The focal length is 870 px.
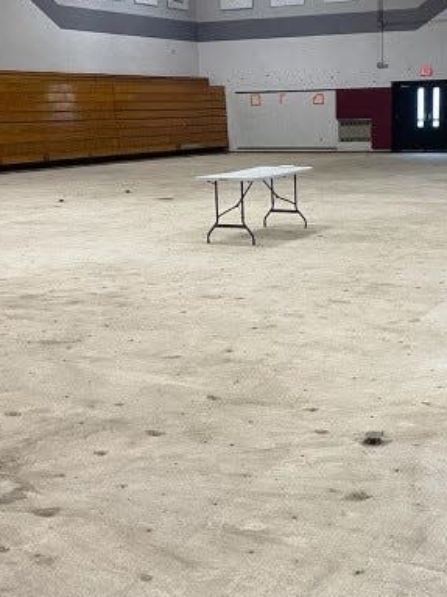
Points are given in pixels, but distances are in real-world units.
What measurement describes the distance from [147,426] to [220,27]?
17850 millimetres

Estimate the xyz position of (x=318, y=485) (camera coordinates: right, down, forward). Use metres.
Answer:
(0.24, 0.48, 2.19)

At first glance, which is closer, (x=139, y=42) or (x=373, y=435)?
(x=373, y=435)

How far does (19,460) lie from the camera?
97.0 inches

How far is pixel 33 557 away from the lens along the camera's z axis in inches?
75.1

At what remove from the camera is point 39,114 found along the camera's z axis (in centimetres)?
1515

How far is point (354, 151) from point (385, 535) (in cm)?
1688

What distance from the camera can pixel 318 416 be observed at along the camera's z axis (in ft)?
8.83

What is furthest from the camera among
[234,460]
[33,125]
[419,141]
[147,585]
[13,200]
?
[419,141]

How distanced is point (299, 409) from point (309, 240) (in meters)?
3.67

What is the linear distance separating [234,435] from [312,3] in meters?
17.1

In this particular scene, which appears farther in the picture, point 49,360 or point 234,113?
point 234,113

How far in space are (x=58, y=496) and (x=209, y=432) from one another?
0.55 meters

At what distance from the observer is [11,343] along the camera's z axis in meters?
3.75

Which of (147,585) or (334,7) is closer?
(147,585)

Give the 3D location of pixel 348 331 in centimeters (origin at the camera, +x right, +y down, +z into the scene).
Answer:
(54, 14, 372)

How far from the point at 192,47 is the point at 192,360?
17.2 m

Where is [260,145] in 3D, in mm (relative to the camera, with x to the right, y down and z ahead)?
(842, -3285, 19390)

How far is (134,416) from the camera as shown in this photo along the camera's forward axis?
109 inches

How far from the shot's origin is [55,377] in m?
3.22

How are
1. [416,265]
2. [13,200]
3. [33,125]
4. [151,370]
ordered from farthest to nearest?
[33,125] > [13,200] > [416,265] > [151,370]

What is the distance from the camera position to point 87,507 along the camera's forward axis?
7.02 ft

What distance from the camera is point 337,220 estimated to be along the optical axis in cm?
746
